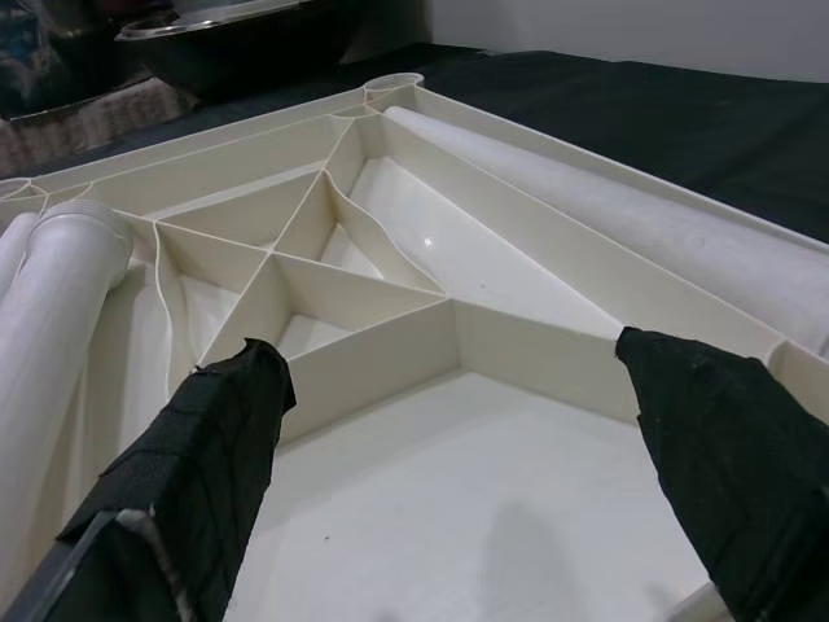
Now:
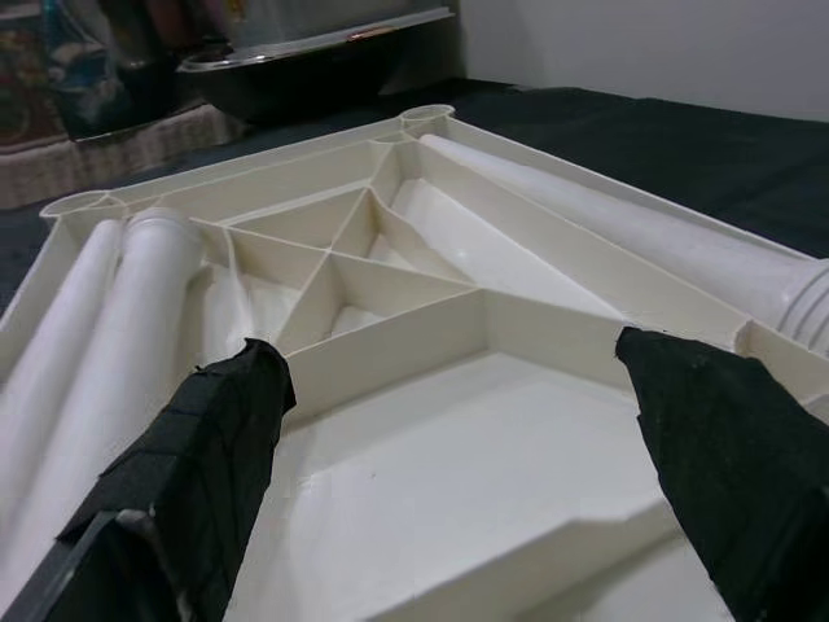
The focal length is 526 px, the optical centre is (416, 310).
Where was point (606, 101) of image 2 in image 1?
[583, 66]
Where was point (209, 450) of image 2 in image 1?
on the gripper
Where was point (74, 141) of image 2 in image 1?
[8, 120]
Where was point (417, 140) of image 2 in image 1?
[382, 114]
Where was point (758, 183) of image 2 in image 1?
[751, 154]
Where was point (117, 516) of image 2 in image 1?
on the gripper
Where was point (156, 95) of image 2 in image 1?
[96, 67]
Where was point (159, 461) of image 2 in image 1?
on the gripper
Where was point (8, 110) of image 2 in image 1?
out of view
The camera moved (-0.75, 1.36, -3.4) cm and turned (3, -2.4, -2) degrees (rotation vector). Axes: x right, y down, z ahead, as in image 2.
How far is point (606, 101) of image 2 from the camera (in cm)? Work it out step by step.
Match in image 1: (583, 66)
Lens distortion: small
Without the rotation = (583, 66) rotated by (-3, 2.4, 2) degrees = (611, 102)
Parallax in x = 611 - 606 = 5 px, too small to triangulate
Depth ~ 56.8 cm
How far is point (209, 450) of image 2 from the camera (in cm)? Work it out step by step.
Match in image 1: it moves with the camera, so can't triangulate
Depth ~ 6.9 cm
